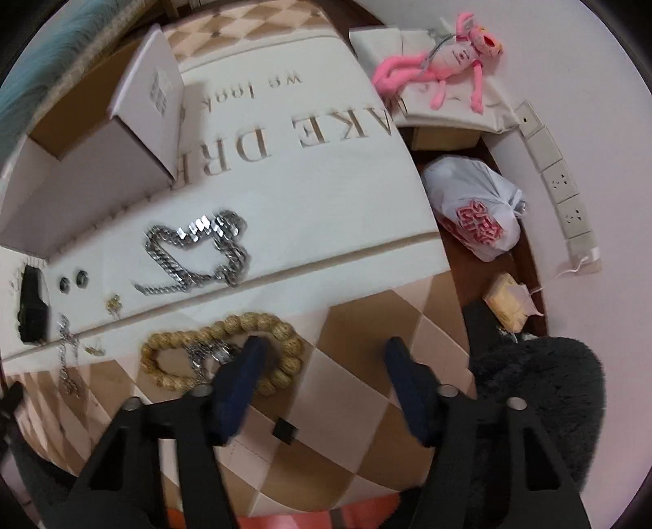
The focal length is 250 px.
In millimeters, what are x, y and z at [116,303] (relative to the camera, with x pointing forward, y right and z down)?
(122, -136, 17)

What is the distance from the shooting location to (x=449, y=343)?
0.420 ft

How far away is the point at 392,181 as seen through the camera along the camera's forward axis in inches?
5.52

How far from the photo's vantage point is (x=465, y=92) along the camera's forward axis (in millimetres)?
455

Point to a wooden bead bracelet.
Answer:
(233,324)

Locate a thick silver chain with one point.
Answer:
(200, 252)

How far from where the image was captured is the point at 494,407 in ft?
0.207

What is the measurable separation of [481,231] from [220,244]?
48.7 cm

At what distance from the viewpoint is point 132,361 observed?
0.118 metres

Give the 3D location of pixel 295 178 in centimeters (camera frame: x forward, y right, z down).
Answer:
(13.8, -1.7, -5.7)

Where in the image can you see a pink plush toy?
[444, 57]

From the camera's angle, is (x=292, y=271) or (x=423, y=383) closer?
(x=423, y=383)

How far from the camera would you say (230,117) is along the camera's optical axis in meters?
0.144

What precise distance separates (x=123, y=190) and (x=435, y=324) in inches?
8.20

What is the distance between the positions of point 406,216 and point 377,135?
6.0 cm

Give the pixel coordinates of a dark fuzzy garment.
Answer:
(538, 399)

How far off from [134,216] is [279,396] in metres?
0.148

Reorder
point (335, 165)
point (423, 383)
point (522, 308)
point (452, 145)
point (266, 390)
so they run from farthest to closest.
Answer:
point (452, 145)
point (522, 308)
point (335, 165)
point (266, 390)
point (423, 383)

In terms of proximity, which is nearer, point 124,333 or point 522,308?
point 124,333

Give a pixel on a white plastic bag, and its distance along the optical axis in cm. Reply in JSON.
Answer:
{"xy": [477, 212], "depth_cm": 44.0}

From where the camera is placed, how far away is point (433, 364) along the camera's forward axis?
0.413 ft

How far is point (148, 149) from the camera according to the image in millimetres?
99
